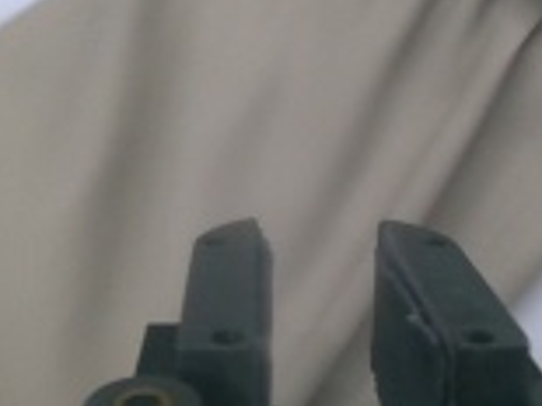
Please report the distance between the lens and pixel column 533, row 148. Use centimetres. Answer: approximately 16.6 cm
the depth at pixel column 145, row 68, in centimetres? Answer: approximately 18.0 cm
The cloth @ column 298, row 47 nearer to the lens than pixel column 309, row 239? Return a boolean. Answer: false
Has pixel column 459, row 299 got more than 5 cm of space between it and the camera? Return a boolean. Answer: true
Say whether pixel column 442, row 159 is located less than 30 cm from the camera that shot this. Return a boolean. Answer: true
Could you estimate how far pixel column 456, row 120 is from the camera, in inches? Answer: approximately 6.6 in
